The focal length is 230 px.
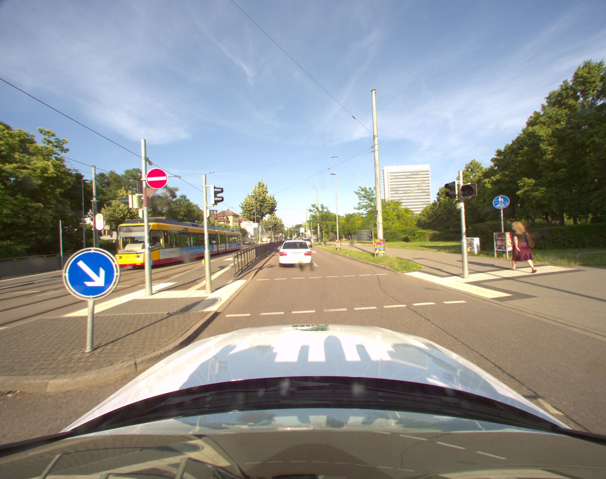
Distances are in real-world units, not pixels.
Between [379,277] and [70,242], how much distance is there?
30.8m

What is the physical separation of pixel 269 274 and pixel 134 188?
133 feet

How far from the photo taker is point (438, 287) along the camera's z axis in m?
6.53

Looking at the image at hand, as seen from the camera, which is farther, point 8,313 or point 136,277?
point 136,277

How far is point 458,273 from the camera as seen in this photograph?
8.02m

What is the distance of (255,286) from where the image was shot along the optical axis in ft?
24.8

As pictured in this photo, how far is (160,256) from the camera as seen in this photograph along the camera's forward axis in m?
14.9

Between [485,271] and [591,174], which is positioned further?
[591,174]

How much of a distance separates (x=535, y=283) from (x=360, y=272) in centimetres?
540

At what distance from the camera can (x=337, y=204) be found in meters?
25.8

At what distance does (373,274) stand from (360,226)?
6835cm

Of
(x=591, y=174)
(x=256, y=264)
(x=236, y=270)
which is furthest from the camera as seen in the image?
(x=591, y=174)

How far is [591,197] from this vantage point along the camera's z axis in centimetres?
1464

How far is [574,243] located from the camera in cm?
1374

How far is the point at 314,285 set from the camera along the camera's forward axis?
7.34 metres

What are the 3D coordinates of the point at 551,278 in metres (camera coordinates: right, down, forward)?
(6.76, 1.10, 6.26)

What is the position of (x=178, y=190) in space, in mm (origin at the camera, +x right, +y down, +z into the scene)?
(-3882, -1420, 6840)

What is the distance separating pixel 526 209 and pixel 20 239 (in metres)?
44.7

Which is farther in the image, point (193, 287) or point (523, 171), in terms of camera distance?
point (523, 171)

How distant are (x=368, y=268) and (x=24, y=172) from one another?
26586 mm

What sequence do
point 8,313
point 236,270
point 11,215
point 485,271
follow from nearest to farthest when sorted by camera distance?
point 8,313, point 485,271, point 236,270, point 11,215

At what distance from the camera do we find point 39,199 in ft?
71.4

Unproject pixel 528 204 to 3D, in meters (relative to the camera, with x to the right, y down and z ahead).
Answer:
(17.87, -2.68, 18.28)
